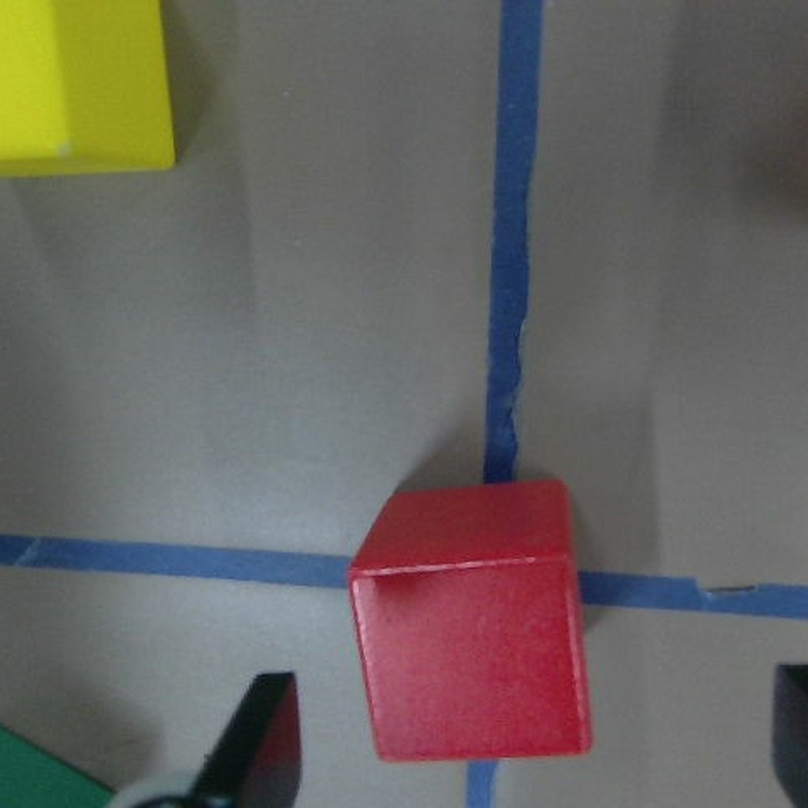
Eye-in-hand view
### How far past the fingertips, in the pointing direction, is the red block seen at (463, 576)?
Something like 0.4 in.

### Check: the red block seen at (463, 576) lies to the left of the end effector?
yep

